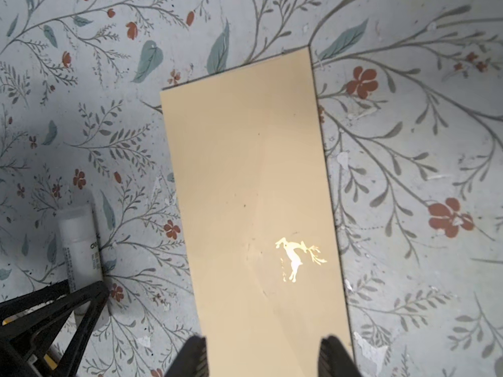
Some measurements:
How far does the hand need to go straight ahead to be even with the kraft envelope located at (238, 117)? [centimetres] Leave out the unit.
13.7
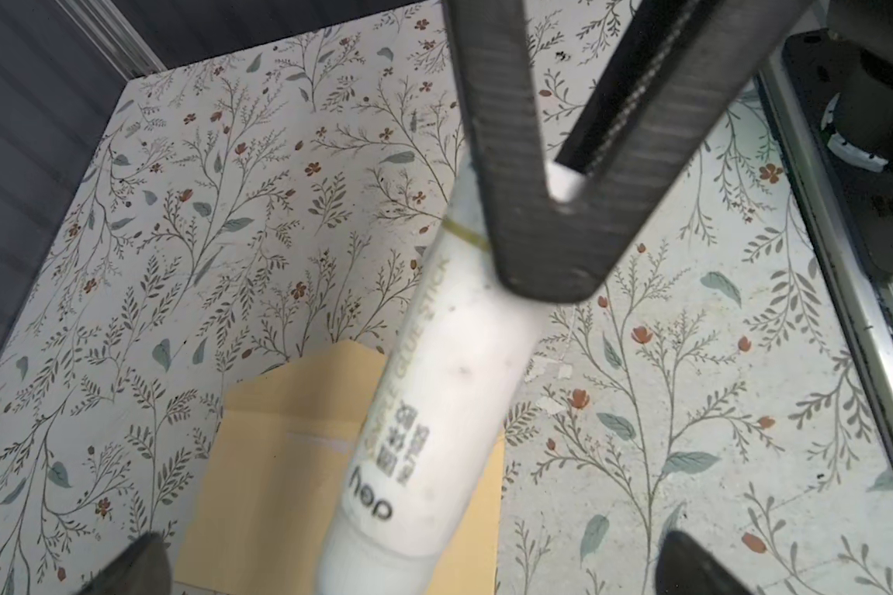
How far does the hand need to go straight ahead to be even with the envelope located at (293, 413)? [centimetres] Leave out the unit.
23.6
